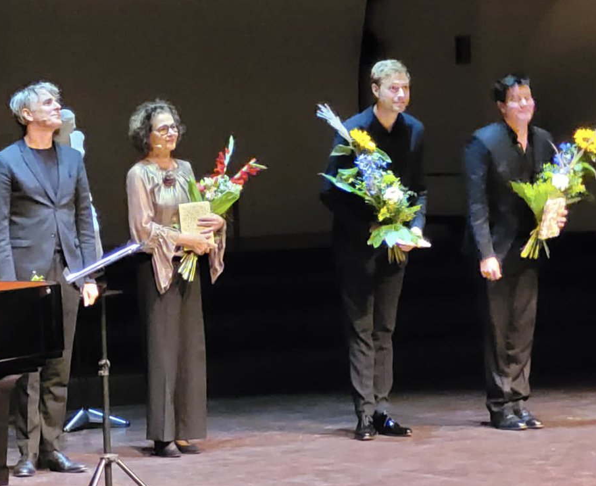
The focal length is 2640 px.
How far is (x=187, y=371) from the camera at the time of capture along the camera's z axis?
1125cm

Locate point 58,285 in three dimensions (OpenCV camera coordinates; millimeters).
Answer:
(-820, 144, 9011)

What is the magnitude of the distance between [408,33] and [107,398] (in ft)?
41.6

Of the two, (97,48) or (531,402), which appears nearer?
(531,402)

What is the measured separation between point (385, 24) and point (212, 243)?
10.3 meters

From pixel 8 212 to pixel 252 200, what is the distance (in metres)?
10.3

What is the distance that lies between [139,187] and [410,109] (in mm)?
10007

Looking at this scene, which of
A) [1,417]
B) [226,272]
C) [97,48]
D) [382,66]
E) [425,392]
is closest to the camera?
[1,417]

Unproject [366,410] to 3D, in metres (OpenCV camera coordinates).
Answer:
(0.30, 0.74, 11.63)

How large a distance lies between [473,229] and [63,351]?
2.70m

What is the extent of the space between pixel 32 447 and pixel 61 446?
0.96 ft

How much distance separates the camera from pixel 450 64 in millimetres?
20563

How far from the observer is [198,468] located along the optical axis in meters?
10.7

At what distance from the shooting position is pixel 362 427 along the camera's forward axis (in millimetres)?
11610

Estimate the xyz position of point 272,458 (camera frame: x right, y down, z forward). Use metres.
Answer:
(-0.11, 0.90, 10.96)

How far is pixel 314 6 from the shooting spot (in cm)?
2073

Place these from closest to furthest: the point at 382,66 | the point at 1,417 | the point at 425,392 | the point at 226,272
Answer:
the point at 1,417 → the point at 382,66 → the point at 425,392 → the point at 226,272

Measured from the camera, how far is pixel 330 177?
11401mm

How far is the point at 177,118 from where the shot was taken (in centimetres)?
1103

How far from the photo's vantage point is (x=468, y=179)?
38.4ft

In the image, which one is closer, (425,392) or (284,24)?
(425,392)

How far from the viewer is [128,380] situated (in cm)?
1403

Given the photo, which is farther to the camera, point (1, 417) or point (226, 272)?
point (226, 272)
